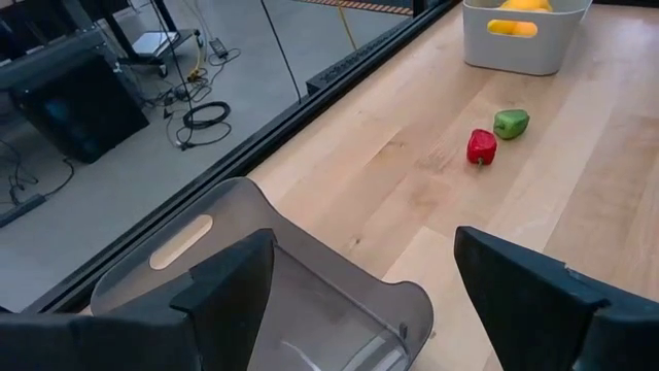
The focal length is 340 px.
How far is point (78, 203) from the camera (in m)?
1.767
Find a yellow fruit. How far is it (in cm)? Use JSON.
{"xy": [525, 29], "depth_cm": 41.3}
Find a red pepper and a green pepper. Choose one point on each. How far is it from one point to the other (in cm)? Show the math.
Red pepper: at (481, 145), depth ≈ 33.8 cm
Green pepper: at (511, 119), depth ≈ 35.6 cm
Gap in the image plane ≈ 5.1 cm
Depth gap = 35.6 - 33.8 = 1.8 cm
Distance = √(gap in the image plane² + depth gap²) = √(5.1² + 1.8²) = 5.4 cm
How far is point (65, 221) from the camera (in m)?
1.687
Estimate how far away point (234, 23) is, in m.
3.324
